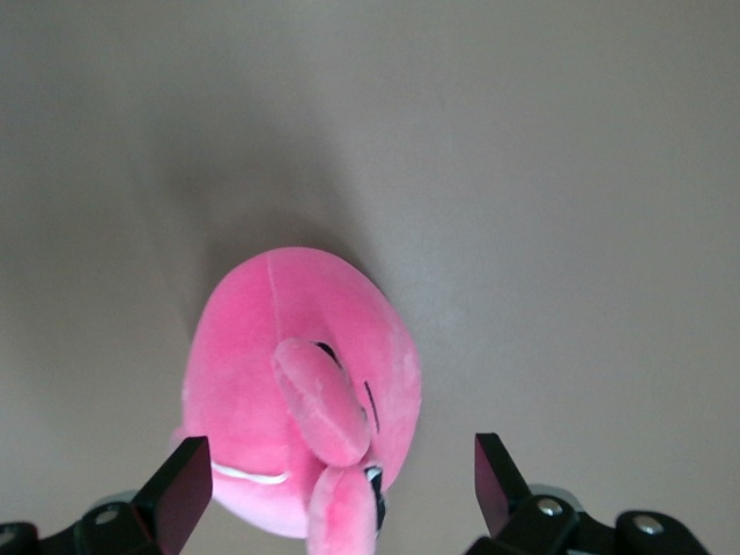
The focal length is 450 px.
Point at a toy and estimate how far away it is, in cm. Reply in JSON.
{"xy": [295, 382], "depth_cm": 20.4}
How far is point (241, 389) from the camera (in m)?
0.226
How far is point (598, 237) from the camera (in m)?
0.356
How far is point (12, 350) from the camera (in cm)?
35.5
